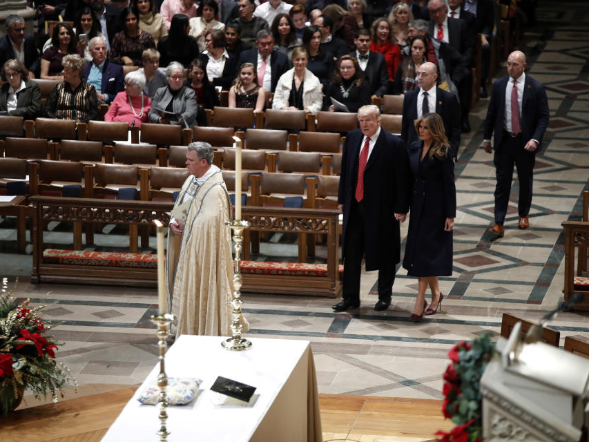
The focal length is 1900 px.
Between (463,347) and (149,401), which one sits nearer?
(463,347)

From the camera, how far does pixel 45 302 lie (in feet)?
49.8

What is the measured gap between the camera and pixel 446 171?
13887 mm

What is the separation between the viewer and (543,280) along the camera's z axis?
15884 mm

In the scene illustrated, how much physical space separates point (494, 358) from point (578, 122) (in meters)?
19.3

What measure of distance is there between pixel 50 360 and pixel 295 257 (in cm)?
683

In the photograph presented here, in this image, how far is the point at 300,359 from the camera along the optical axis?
29.1 ft

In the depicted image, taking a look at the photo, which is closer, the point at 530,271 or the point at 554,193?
the point at 530,271

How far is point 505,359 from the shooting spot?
5.21 meters

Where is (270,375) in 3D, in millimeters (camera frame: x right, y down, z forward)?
(-107, 682, 8414)

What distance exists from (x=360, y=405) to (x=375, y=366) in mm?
1658

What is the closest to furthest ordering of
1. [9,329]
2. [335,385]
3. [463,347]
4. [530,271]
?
1. [463,347]
2. [9,329]
3. [335,385]
4. [530,271]

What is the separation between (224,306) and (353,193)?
235cm

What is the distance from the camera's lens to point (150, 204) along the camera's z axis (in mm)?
15910

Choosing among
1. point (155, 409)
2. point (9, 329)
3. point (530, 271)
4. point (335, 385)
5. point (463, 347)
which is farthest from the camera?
point (530, 271)

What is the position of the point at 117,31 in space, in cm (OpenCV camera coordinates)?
(-223, -238, 2390)

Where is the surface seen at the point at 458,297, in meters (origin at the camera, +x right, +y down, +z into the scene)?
(1.33, 0.62, 15.37)

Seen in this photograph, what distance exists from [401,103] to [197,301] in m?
7.63

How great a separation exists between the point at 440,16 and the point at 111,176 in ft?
21.2

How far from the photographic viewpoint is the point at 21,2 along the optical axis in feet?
85.3

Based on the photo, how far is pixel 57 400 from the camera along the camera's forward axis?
37.3 ft

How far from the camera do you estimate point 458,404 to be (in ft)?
18.5
